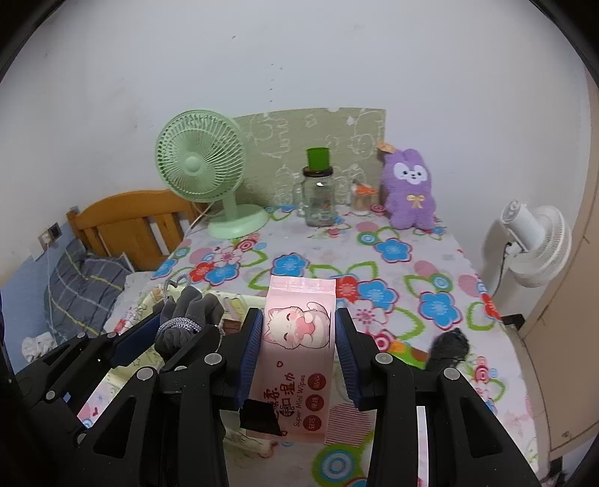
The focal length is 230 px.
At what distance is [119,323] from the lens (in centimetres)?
35.0

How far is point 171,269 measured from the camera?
1.588ft

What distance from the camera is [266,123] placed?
0.560 metres

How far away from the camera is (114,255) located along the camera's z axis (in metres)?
0.906

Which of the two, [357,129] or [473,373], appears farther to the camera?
[357,129]

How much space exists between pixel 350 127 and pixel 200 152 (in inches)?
15.36

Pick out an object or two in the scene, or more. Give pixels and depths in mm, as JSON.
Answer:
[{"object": "floral tablecloth", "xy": [374, 247], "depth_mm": 479}]

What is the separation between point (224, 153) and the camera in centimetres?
41.2

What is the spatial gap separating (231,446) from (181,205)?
2.342ft

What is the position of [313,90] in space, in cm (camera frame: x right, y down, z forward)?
(4.1, -43.7, 49.0)

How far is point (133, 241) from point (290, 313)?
1.013 meters

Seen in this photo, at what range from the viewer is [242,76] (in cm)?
47.6

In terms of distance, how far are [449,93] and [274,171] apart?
57.9 centimetres

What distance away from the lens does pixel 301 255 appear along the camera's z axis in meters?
0.480

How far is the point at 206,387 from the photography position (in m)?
0.063

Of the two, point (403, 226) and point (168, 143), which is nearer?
point (168, 143)

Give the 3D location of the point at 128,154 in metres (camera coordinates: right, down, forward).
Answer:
(-0.631, -0.381, 0.625)

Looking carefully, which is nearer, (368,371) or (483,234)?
(368,371)
